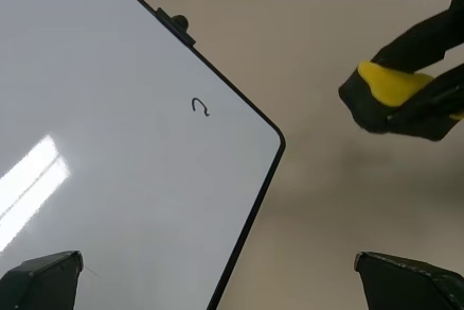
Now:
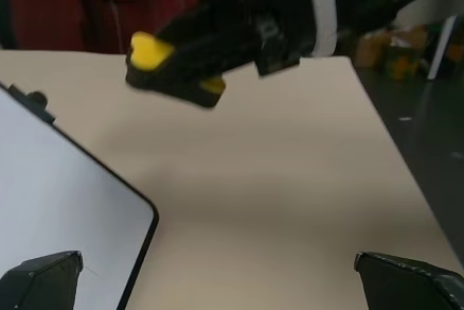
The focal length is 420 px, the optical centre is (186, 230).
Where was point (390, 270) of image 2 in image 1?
on the gripper
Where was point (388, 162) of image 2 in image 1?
out of view
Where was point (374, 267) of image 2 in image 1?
on the gripper
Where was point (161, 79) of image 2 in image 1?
moved
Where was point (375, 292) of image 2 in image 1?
on the gripper
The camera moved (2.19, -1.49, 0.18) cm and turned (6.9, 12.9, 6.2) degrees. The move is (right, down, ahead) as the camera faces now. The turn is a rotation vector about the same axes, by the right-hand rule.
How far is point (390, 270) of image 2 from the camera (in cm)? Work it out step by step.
Same point in image 1: it moves with the camera, so can't triangulate
Estimated depth ≈ 8.9 cm
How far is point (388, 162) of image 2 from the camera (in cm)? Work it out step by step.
Same point in image 1: out of view, so can't triangulate
Estimated depth ≈ 38.3 cm
